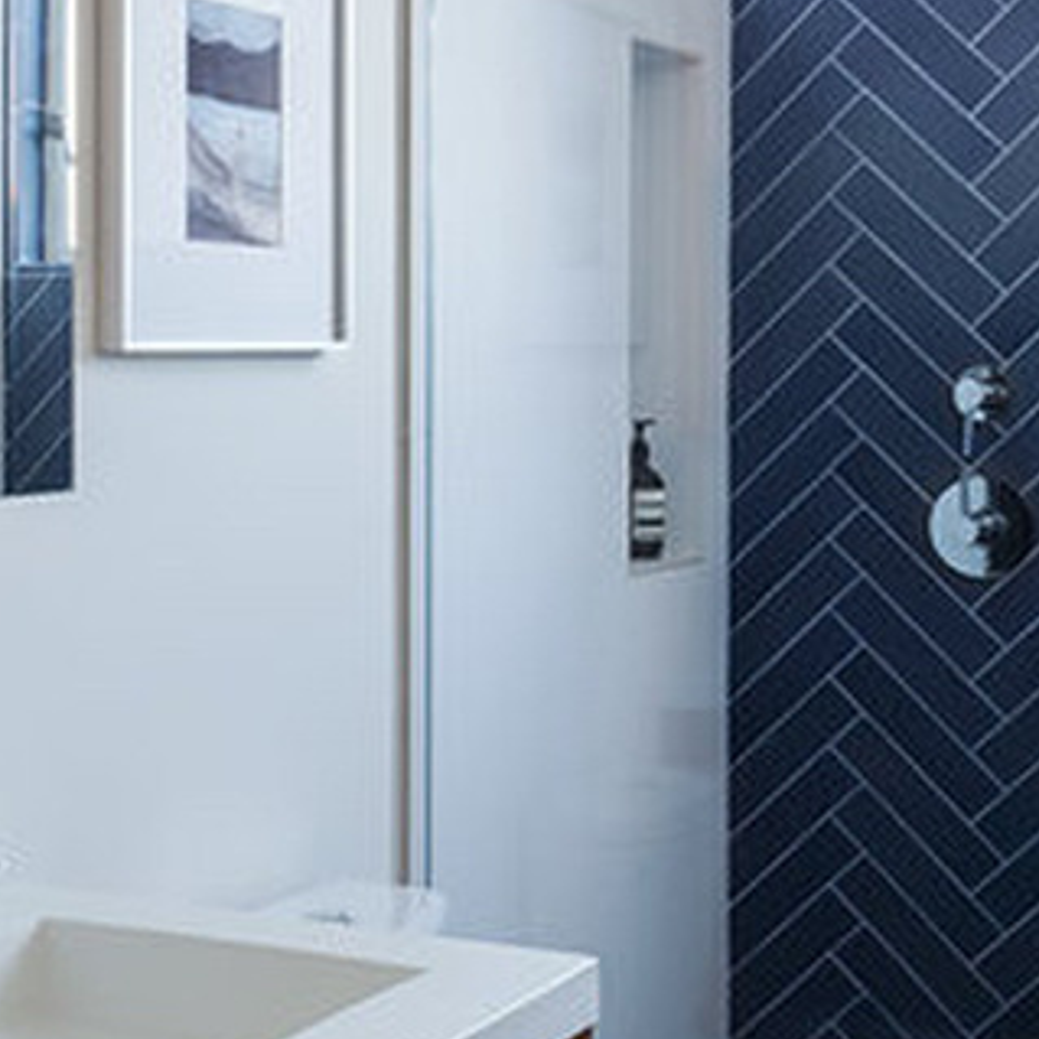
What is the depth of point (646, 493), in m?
3.219
